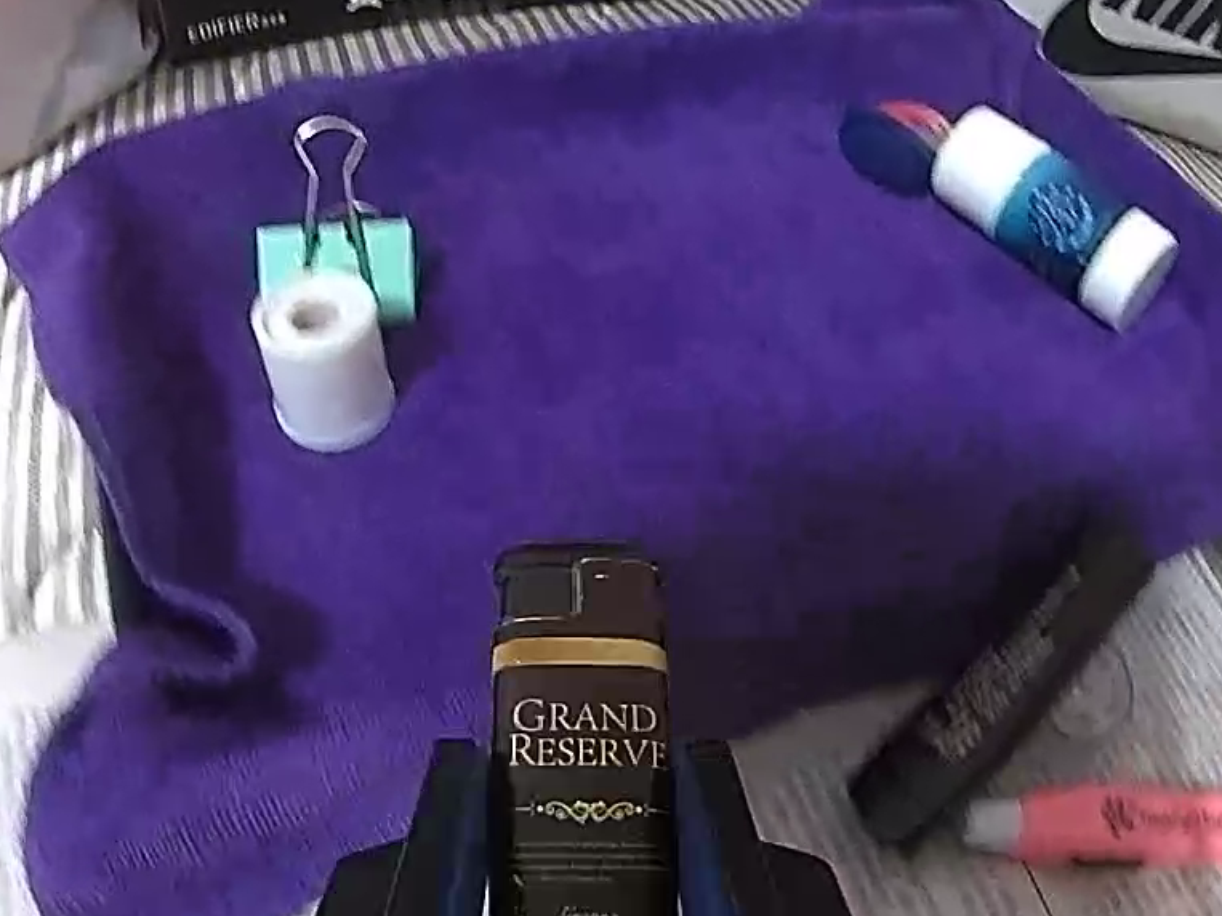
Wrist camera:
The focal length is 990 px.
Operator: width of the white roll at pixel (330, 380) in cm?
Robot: 3 cm
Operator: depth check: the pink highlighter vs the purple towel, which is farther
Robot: the purple towel
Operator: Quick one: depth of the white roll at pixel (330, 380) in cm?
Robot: 21 cm
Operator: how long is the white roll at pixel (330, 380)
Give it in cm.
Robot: 4 cm
